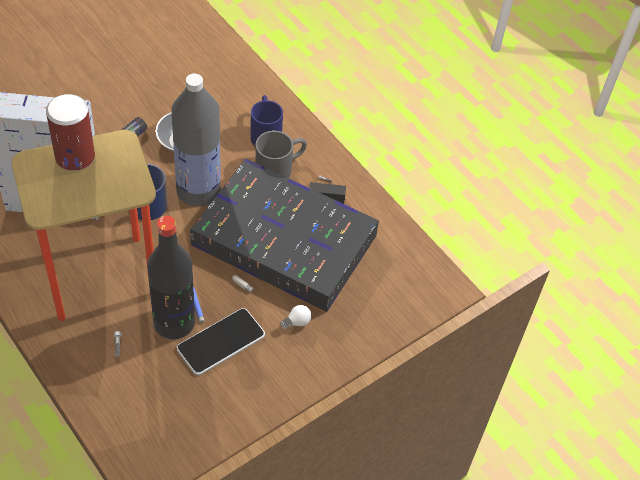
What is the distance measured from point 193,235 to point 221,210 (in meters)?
0.073

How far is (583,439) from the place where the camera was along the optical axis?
2682mm

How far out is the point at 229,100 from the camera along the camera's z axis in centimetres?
238.0

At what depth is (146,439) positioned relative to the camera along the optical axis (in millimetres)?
1908

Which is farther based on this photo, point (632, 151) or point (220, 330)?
point (632, 151)

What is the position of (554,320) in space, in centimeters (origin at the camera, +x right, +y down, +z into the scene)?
(60.3, 20.7, 287.8)

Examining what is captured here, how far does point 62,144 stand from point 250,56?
29.60 inches

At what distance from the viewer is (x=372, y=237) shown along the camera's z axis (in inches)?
85.23

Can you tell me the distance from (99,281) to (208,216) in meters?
0.238

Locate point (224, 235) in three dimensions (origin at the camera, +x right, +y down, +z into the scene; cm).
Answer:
(-18.0, -0.8, 210.7)

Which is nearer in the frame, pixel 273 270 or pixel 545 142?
pixel 273 270

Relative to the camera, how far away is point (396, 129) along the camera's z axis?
3.230 meters

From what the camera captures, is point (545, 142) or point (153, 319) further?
point (545, 142)

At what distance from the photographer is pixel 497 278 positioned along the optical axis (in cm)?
294.4

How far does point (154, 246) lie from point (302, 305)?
1.049ft

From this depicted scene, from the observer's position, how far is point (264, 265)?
2.073 m

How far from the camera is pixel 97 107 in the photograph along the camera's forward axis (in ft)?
7.693

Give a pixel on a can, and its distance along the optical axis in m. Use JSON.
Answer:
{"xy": [70, 132], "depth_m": 1.779}
